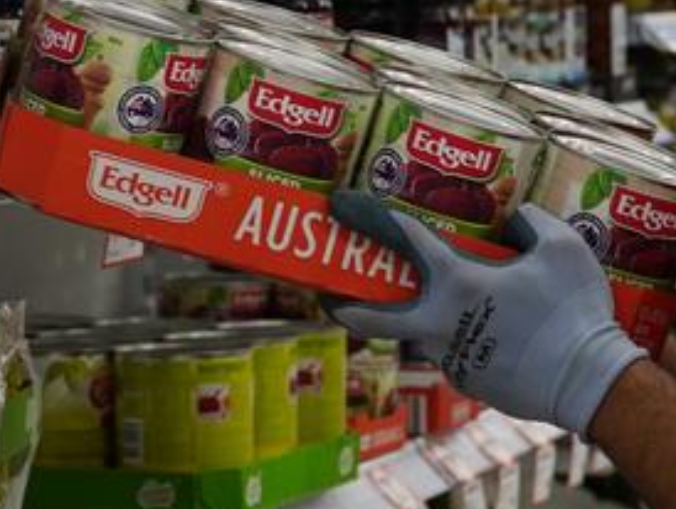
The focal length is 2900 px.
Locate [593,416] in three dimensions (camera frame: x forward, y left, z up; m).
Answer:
(2.17, -0.19, -0.12)

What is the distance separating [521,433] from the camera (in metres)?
3.91

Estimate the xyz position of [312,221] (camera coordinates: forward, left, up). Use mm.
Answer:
(2305, 21, 26)

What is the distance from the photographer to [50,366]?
306cm

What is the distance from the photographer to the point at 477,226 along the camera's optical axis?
2.33 meters

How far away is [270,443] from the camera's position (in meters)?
3.15

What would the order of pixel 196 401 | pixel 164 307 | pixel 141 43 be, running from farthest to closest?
pixel 164 307, pixel 196 401, pixel 141 43

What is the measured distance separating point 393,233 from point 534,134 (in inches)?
6.7

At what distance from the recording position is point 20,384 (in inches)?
108

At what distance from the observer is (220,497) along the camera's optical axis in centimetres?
303

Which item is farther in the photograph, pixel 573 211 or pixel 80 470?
pixel 80 470

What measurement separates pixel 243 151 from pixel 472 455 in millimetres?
1460

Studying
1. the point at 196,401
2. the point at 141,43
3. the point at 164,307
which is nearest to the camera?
the point at 141,43

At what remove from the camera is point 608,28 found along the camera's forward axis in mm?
4498

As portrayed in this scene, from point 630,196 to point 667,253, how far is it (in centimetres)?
7

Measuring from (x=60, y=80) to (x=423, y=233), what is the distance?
32 cm

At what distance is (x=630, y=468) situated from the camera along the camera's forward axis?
2.15 meters

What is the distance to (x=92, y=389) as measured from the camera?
9.99ft

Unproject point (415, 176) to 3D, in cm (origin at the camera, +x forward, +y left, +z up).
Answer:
(233, -6, 6)

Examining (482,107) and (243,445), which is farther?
(243,445)

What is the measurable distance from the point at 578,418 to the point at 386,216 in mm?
229

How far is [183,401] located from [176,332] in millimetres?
229
